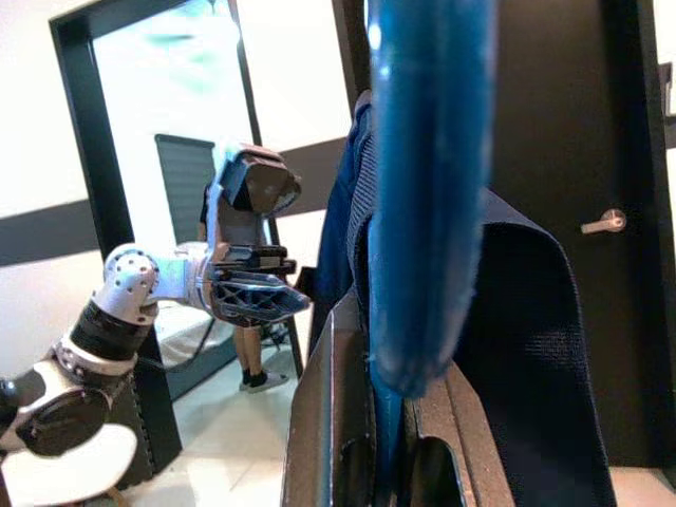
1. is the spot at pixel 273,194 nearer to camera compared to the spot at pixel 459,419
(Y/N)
N
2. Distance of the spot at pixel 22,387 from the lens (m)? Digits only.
0.353
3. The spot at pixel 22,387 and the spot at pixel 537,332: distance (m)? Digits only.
0.408
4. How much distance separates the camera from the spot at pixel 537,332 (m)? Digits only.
0.101
